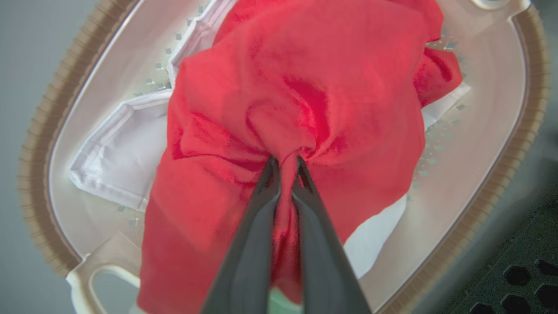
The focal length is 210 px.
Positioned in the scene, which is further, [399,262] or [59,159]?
[399,262]

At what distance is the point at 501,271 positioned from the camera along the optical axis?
262 mm

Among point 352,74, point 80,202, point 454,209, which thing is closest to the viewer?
point 352,74

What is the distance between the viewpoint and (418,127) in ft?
0.473

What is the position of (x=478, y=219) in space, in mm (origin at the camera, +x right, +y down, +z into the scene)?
(126, 44, 129)

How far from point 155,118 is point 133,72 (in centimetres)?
3.8

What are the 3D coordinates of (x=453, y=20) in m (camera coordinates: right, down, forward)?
(0.130, -0.097, 0.151)

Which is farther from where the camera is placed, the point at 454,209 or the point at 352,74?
the point at 454,209

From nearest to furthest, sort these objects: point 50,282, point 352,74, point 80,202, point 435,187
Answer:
1. point 352,74
2. point 80,202
3. point 435,187
4. point 50,282

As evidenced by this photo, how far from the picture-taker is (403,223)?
0.553ft

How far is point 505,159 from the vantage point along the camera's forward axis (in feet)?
0.435

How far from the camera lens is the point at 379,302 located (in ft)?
0.478

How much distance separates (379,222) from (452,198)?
5.3 cm

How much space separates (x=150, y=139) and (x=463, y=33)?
0.248 metres

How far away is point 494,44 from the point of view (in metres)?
0.141

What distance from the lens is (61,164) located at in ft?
0.365

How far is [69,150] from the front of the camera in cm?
11.4

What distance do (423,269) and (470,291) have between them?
0.812 feet

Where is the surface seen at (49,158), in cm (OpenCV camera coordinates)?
(-12.2, 0.5, 10.6)

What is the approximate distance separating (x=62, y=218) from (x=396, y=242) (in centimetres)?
22.2

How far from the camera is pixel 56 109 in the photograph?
10.0 centimetres

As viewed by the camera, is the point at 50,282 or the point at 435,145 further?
the point at 50,282

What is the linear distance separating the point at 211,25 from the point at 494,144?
216mm
